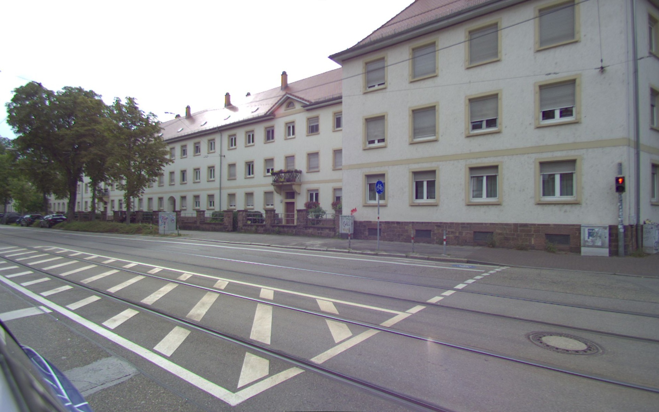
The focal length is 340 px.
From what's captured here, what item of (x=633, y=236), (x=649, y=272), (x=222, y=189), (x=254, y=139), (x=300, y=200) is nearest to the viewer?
(x=649, y=272)

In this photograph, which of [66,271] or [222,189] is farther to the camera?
[222,189]

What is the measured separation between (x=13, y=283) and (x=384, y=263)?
958cm

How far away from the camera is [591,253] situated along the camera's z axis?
12305 millimetres

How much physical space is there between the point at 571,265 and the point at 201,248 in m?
14.2

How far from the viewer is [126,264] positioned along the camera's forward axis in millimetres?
10442

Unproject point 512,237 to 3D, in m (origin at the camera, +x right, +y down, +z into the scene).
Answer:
(7.77, 1.30, 14.13)

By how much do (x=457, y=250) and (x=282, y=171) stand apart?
1928 cm

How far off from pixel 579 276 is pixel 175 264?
1151 cm

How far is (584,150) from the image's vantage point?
42.0 ft

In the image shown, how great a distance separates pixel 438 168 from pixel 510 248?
455 centimetres

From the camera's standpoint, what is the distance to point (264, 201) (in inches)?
1260

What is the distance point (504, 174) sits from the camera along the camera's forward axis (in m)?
14.4

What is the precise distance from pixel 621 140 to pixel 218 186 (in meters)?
32.5

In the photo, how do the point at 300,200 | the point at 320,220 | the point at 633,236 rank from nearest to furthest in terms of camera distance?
1. the point at 633,236
2. the point at 320,220
3. the point at 300,200

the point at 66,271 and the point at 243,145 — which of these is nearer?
the point at 66,271

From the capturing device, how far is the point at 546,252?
1342cm

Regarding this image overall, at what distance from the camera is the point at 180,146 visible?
4111cm

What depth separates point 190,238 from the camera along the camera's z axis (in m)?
22.1

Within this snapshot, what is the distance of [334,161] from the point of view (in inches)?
1075

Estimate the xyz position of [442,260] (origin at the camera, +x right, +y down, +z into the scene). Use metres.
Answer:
(4.31, 1.96, 12.51)

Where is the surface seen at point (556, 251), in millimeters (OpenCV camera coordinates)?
(8877, 1718, 13110)

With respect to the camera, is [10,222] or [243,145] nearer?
[243,145]
